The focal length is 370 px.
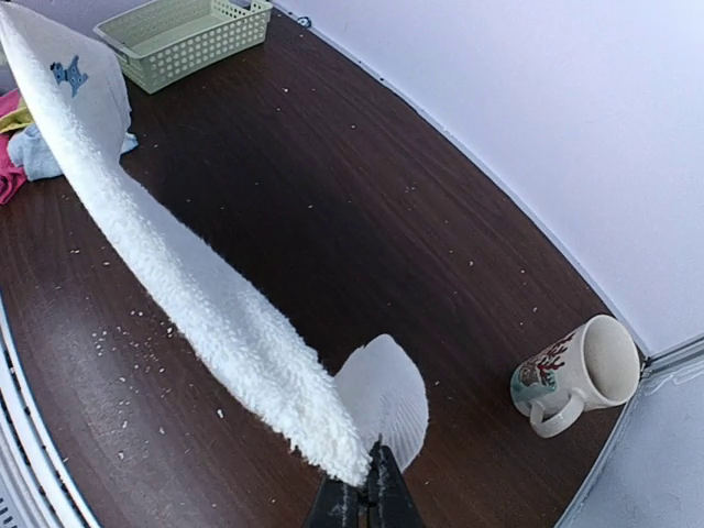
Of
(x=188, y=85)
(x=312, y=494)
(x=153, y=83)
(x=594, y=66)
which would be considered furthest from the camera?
(x=188, y=85)

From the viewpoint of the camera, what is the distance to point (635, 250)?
0.46 metres

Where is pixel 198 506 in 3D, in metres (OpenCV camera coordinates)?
(-0.152, 0.234, 0.281)

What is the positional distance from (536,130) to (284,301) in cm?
44.5

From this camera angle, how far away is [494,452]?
367mm

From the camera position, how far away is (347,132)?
1.826ft

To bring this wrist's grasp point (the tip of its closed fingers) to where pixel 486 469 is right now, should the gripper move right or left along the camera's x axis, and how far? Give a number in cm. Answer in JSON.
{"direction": "right", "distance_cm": 14.3}

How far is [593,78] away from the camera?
394 millimetres

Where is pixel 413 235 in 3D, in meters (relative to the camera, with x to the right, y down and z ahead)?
(0.073, -0.034, 0.486)

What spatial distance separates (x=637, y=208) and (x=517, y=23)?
320mm

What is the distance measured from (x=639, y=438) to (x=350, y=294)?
18.66 inches

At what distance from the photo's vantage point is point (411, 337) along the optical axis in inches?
16.39

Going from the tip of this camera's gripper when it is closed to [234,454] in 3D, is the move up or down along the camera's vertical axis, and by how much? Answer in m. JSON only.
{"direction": "down", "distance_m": 0.132}

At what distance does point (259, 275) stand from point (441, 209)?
0.887 ft

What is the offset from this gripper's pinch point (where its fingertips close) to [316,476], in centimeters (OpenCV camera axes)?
(-4.2, 15.5, 22.9)

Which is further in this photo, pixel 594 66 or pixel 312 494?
pixel 594 66

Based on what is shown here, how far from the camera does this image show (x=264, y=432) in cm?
33.3

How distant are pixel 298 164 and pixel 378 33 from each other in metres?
0.35

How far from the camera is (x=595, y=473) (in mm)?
372

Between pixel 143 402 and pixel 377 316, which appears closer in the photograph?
pixel 143 402

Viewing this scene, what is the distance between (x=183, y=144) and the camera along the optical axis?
48.1cm

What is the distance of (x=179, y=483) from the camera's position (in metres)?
0.29

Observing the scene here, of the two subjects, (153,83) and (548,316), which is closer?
(548,316)

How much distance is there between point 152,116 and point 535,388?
648mm

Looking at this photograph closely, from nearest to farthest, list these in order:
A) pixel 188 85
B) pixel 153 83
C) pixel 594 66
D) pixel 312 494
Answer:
pixel 312 494 → pixel 594 66 → pixel 153 83 → pixel 188 85

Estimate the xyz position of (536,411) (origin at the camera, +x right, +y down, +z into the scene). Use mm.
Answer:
(187, 157, 339)

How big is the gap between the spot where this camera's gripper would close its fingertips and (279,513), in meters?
0.29
